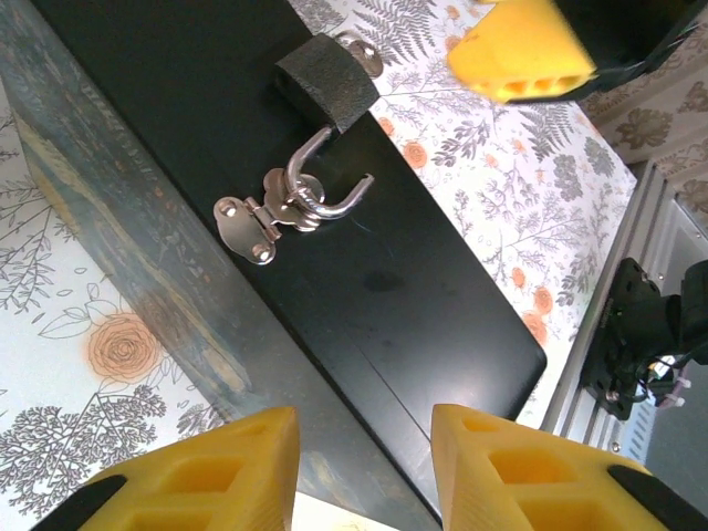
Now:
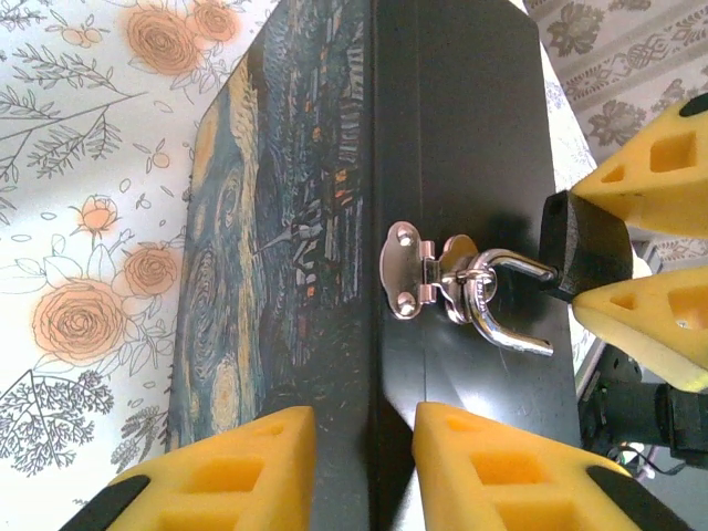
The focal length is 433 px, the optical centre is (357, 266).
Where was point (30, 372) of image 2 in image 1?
[96, 394]
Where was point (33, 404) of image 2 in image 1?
[105, 418]
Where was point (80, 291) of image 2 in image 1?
[119, 324]
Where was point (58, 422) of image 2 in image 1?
[126, 429]
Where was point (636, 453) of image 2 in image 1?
[668, 366]
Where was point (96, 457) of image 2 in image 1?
hidden
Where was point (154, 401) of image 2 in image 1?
[198, 399]
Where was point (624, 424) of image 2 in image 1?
[644, 340]
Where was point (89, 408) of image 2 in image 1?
[147, 415]
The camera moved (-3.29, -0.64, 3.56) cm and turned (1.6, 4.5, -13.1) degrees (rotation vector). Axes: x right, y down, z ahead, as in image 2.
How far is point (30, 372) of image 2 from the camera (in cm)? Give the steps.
Match in image 1: (96, 394)
Lens distortion: small
Without the rotation = (96, 394) rotated by (-1.6, -4.5, 13.1) degrees = (20, 344)
Shift in y = 344 - 372 = -28 px
Pixels from centre = 344 - 266 = 78 px
Depth = (focal length × move down - pixels from centre × move ahead) / shift = (433 × (-0.64) - 78 × 3.56) / (-28) = (-277.12 - 277.68) / (-28) = -554.8 / (-28) = 19.8 cm
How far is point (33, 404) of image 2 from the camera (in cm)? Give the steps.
Match in image 1: (105, 418)
Lens distortion: small
Without the rotation = (105, 418) rotated by (-1.6, -4.5, 13.1) degrees = (23, 371)
Shift in y = 371 - 404 = -33 px
Pixels from centre = 371 - 266 = 105 px
Depth = (focal length × move down - pixels from centre × move ahead) / shift = (433 × (-0.64) - 105 × 3.56) / (-33) = (-277.12 - 373.8) / (-33) = -650.92 / (-33) = 19.7 cm
